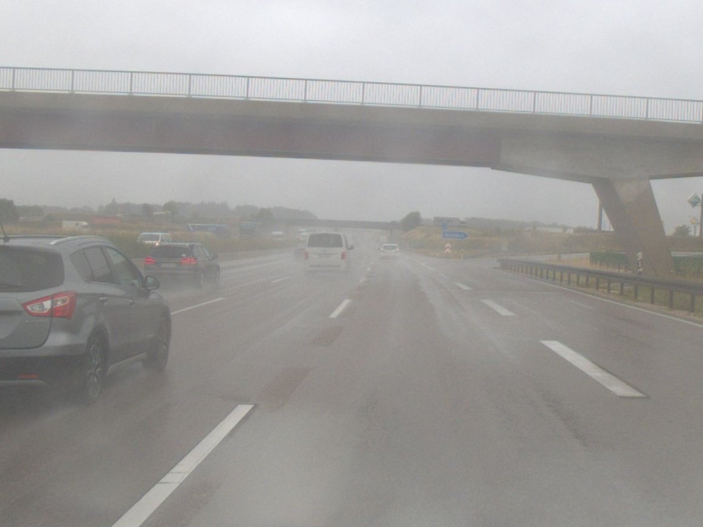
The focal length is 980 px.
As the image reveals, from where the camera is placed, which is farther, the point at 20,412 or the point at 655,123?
the point at 655,123

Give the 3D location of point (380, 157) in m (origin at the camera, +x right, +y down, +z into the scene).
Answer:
(1.36, -4.79, 46.59)

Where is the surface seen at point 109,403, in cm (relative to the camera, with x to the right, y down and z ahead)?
(-210, 116, 879)

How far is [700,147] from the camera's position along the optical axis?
141 feet

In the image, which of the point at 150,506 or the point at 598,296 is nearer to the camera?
the point at 150,506

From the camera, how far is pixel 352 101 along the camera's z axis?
139 ft

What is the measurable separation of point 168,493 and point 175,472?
2.29 ft

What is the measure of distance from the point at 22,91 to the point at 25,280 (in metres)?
38.1

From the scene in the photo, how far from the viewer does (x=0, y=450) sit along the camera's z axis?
23.6 feet

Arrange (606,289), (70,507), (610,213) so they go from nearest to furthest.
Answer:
(70,507)
(606,289)
(610,213)

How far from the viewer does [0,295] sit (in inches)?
285

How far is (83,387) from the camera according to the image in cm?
881

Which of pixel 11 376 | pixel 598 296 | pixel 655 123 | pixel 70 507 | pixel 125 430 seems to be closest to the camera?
pixel 70 507

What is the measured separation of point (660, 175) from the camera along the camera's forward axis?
144 feet

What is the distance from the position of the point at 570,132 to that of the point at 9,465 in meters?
37.4

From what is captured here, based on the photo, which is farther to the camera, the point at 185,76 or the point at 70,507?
the point at 185,76

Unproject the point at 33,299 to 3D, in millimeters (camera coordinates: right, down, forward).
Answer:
(-2310, 243, 7380)

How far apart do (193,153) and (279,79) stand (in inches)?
268

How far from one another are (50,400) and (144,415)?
3.69ft

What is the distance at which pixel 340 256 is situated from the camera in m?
41.0

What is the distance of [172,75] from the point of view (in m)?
42.7

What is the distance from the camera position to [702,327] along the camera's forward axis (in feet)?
61.5

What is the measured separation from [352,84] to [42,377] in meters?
35.8
